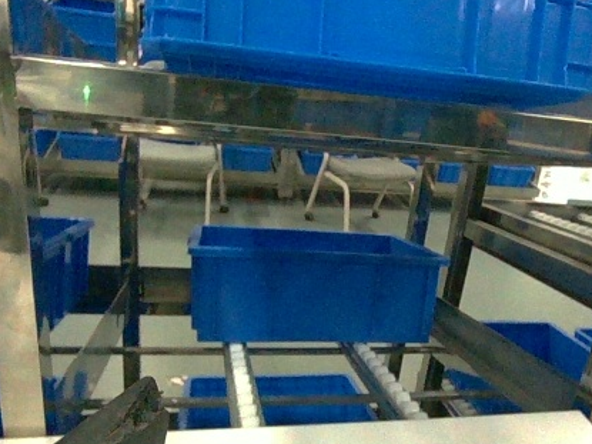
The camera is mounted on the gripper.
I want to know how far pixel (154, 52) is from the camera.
47 centimeters
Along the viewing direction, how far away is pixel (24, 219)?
50 centimeters
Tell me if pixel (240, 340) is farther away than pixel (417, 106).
Yes
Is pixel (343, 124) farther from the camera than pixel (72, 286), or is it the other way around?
Pixel (72, 286)
